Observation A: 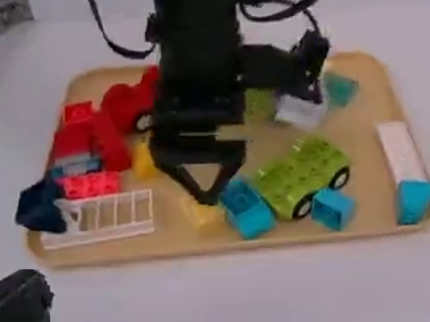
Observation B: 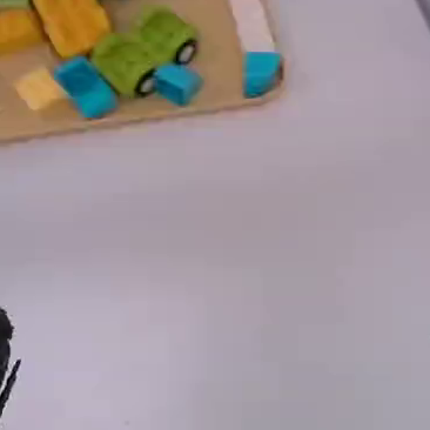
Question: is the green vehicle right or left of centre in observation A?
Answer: right

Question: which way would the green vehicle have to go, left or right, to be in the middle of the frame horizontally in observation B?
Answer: right

